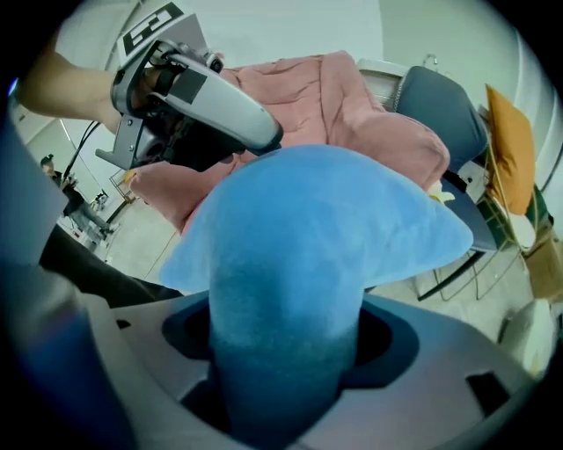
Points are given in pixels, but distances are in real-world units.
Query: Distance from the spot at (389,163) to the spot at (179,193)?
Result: 42.5 cm
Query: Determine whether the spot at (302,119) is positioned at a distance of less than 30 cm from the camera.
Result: no
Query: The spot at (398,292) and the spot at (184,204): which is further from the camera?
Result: the spot at (398,292)
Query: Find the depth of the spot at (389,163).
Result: 16.4 cm
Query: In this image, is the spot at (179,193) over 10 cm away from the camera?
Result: yes
